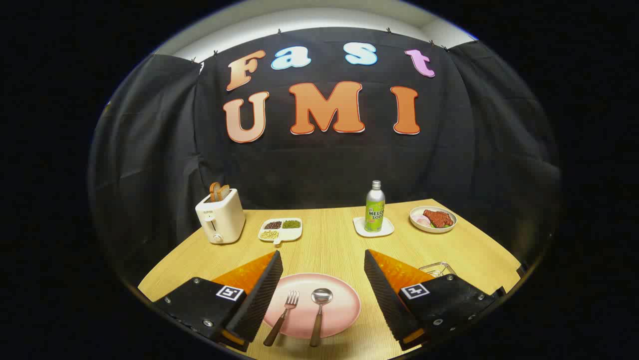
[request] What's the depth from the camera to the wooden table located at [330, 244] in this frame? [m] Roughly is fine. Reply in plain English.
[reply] The camera sees the wooden table located at [330, 244] at a depth of 0.47 m.
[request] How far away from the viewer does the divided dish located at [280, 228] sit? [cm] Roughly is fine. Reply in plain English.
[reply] The camera is separated from the divided dish located at [280, 228] by 54 cm.
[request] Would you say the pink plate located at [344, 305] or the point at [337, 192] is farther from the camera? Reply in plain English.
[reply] As for the pink plate located at [344, 305] and the point at [337, 192], the farther away is the point at [337, 192].
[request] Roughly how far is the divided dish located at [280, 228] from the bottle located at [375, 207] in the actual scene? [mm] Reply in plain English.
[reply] The distance from the divided dish located at [280, 228] to the bottle located at [375, 207] is 330 mm.
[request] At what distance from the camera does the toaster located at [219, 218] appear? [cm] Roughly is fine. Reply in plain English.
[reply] In camera coordinates, the toaster located at [219, 218] has a depth of 42 cm.
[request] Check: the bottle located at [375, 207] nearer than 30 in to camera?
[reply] Yes
